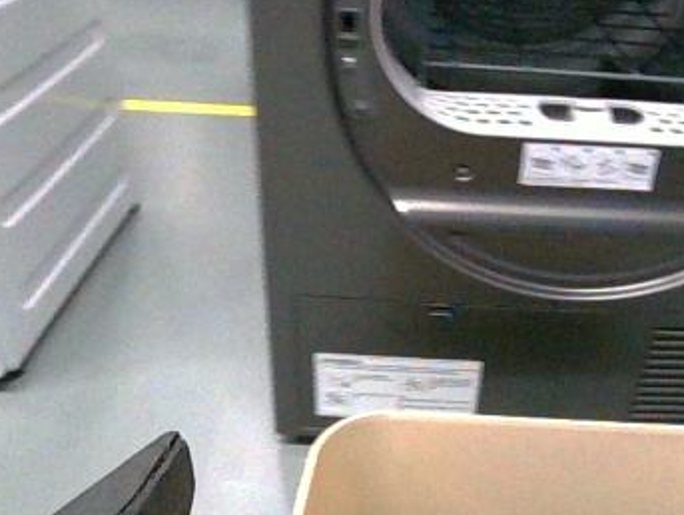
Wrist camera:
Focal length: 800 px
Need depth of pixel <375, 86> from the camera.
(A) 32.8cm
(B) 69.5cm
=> (B) 69.5cm
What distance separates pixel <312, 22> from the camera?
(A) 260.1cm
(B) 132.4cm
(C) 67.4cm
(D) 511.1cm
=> (C) 67.4cm
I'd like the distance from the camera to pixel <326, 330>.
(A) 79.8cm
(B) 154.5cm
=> (A) 79.8cm
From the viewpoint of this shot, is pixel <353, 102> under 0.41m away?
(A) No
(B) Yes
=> (A) No
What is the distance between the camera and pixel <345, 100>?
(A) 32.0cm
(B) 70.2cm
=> (B) 70.2cm
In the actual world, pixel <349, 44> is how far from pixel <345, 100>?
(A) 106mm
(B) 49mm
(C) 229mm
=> (B) 49mm
